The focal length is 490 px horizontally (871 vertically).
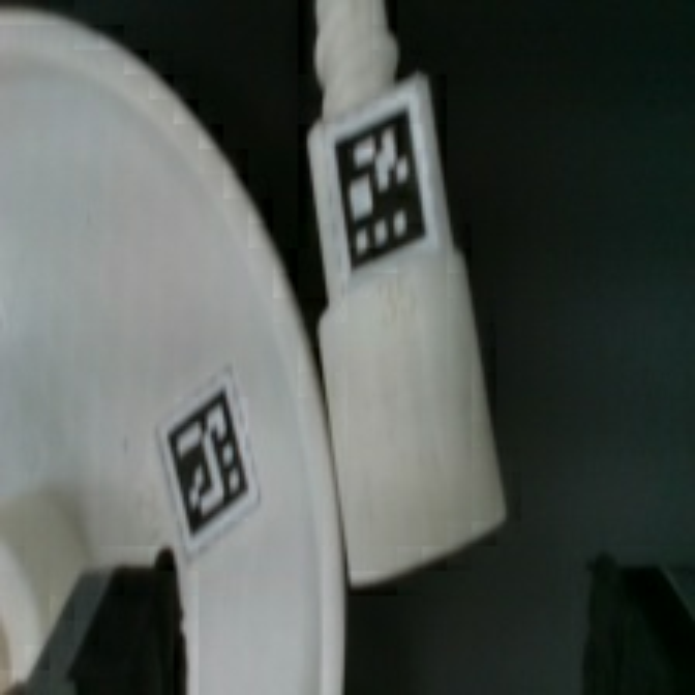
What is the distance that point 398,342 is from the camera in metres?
0.12

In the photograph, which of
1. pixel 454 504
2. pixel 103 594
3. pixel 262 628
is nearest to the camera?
pixel 103 594

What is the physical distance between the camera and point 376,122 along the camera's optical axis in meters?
0.13

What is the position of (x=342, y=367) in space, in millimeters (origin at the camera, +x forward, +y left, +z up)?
(128, 3, -4)

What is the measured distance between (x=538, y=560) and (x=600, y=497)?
2.3cm

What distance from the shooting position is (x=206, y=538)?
0.15 m

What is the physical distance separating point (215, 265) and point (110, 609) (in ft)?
0.29

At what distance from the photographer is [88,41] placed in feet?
0.48

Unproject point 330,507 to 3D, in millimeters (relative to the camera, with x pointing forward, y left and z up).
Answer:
(144, 7, -27)

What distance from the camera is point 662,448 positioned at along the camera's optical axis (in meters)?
0.16

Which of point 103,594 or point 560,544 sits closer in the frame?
point 103,594

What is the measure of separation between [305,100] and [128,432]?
8.2 centimetres

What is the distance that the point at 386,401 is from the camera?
0.403ft

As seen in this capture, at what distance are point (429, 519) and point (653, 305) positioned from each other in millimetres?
94

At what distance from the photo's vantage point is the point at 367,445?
4.96 inches

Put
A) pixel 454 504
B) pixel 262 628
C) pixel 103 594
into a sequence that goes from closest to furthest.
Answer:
pixel 103 594
pixel 454 504
pixel 262 628

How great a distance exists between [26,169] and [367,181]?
113 mm

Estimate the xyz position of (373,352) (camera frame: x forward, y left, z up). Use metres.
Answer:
(0.123, -0.005, -0.001)

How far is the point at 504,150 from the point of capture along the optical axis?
0.16 metres

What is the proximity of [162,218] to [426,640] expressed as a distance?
0.372ft

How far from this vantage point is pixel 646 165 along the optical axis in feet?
0.53

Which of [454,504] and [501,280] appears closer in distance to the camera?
[454,504]

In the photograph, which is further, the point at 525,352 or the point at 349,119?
the point at 525,352
